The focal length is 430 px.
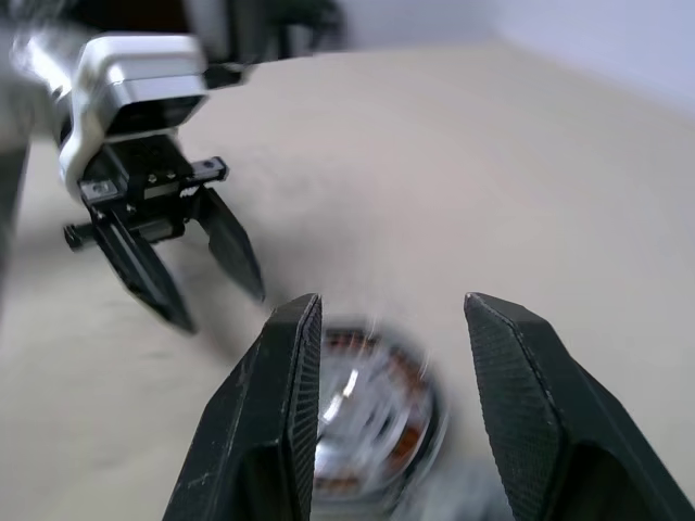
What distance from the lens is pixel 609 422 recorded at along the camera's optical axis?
6.0 centimetres

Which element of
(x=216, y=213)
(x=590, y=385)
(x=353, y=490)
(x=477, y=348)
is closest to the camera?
(x=590, y=385)

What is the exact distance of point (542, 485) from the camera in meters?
0.06

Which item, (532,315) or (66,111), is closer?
(532,315)

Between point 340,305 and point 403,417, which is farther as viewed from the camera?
point 340,305

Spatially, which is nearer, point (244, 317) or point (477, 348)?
point (477, 348)

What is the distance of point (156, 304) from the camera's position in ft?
0.63

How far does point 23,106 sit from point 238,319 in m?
0.15

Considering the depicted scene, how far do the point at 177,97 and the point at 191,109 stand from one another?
0.02m

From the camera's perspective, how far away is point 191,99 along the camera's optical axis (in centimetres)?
18.5

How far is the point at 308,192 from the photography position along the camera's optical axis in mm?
361

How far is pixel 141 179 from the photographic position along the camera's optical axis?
21.2 cm

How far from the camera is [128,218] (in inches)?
8.37

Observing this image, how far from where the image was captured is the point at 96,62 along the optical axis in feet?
0.54

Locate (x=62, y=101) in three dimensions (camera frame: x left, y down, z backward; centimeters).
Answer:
(13.5, -7.6, -20.4)

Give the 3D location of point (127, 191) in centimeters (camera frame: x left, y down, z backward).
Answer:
(10.5, -3.4, -20.7)

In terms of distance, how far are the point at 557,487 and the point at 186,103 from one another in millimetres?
191

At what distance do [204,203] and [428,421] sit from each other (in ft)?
0.53

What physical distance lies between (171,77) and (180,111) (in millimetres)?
18

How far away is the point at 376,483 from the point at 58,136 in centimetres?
22.0

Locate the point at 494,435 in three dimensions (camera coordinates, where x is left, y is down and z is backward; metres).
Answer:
(-0.028, 0.033, -0.080)

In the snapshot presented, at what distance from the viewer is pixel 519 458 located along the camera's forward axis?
0.231ft

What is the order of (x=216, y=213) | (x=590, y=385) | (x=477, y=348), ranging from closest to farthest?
(x=590, y=385)
(x=477, y=348)
(x=216, y=213)
